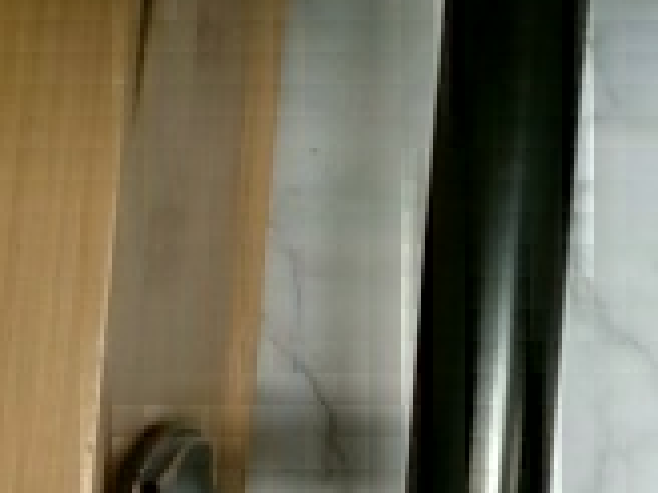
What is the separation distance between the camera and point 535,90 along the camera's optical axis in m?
0.17

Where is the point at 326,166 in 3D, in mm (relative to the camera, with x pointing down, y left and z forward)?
(-17, 0, 268)

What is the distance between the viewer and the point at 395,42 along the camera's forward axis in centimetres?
26.7

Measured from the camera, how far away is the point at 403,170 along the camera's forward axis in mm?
267

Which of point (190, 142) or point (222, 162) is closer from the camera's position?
point (190, 142)

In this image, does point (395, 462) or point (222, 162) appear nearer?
point (222, 162)

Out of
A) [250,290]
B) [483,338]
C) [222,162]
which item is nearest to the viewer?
[483,338]

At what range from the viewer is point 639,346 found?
26.4 cm

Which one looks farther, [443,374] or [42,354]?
[443,374]

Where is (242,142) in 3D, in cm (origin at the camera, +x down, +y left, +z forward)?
(-2.0, 1.6, 23.6)

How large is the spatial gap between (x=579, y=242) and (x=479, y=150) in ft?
0.31

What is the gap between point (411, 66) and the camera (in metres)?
0.27

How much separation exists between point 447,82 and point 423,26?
8.9 centimetres

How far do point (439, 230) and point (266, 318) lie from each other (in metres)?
0.10

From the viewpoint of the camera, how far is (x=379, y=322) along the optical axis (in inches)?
10.55

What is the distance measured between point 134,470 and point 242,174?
0.08 meters

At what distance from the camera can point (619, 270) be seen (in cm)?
26.4

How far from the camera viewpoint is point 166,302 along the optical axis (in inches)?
7.35

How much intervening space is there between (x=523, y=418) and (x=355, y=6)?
4.75 inches

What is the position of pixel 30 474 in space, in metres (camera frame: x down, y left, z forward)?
(0.026, 0.034, 0.141)

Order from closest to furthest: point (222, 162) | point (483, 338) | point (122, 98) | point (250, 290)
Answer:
point (122, 98)
point (483, 338)
point (222, 162)
point (250, 290)

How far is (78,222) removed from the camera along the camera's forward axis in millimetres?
141
